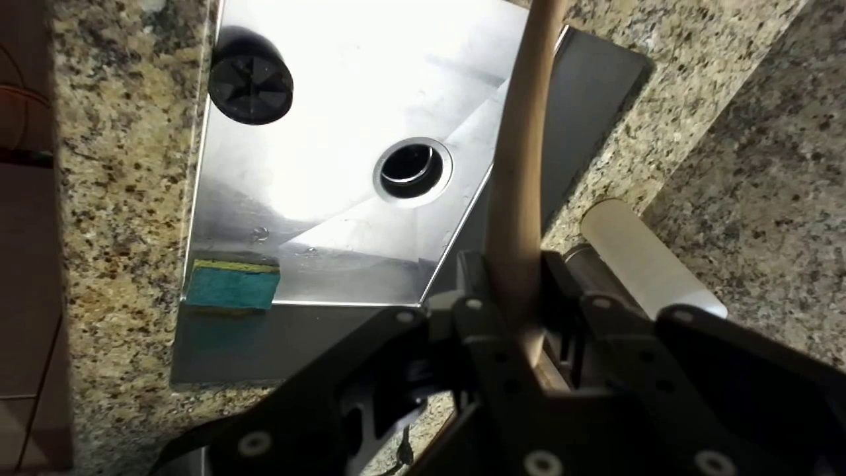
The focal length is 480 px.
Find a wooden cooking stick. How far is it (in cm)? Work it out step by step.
Pixel: (517, 178)
Edges: (494, 161), (541, 165)
Apparent size = √((541 − 494)² + (165 − 161)²) = 47 px
Actual size ≈ 1.7 cm
Depth = focal length × actual size ÷ apparent size = 480 × 1.7 ÷ 47 = 17.4 cm
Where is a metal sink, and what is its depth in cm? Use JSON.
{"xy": [310, 152], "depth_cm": 60.0}
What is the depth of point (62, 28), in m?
0.306
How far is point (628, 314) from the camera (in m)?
0.125
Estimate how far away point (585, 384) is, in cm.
12.6
